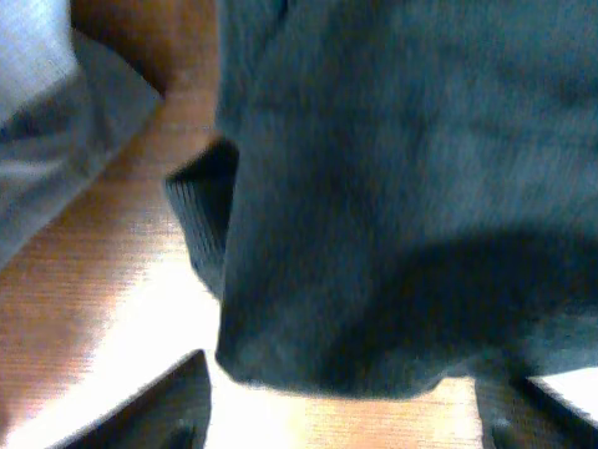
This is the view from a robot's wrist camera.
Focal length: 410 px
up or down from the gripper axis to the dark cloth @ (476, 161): Up.
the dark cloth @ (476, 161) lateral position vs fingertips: 27 mm right.
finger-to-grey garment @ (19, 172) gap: 74 mm.
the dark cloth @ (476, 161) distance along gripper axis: 8 mm.
